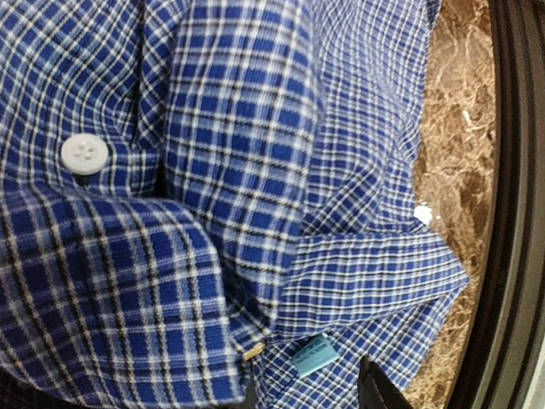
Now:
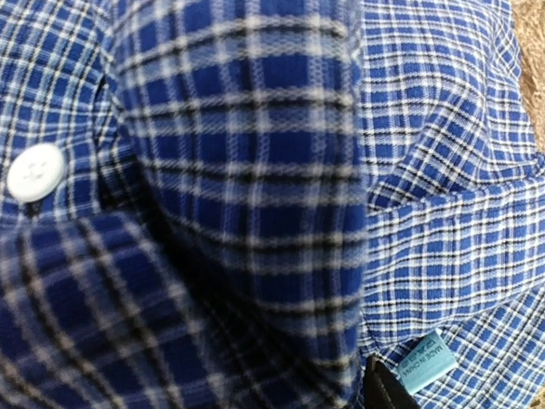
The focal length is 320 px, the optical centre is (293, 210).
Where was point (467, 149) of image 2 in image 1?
[364, 206]
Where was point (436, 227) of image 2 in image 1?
[335, 254]
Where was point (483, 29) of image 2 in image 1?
[396, 126]
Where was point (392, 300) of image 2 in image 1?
[296, 302]
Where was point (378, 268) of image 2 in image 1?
[292, 277]
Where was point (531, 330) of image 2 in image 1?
[396, 343]
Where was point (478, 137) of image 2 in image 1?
[373, 199]
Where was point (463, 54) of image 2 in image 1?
[377, 144]
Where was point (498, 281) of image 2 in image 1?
[373, 300]
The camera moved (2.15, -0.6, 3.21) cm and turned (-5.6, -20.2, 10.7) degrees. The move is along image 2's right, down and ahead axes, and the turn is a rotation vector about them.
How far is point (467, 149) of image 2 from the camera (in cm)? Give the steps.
Same point in image 1: (364, 206)
Lens distortion: too large to triangulate
Estimated depth ≈ 7.8 cm
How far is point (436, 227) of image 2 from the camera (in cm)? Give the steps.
Same point in image 1: (335, 254)
Lens distortion: too large to triangulate
Estimated depth ≈ 7.8 cm
